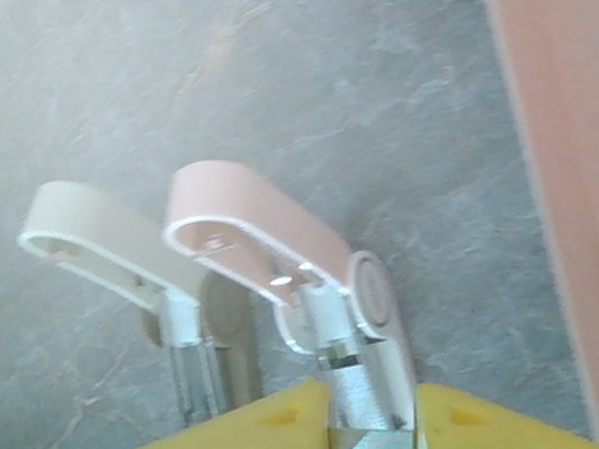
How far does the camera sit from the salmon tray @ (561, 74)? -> Maybe 0.164 m.
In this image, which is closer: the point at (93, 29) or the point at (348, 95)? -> The point at (348, 95) is in front.
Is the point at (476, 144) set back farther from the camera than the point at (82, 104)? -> no
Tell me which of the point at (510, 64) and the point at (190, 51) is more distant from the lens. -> Farther: the point at (190, 51)
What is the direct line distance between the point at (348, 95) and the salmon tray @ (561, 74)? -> It's about 0.066 m.
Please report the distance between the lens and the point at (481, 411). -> Maybe 0.079 m.
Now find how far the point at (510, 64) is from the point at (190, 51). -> It comes to 0.132 m.
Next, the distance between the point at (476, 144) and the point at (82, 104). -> Straight line: 0.159 m.
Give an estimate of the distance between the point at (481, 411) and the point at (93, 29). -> 0.223 m
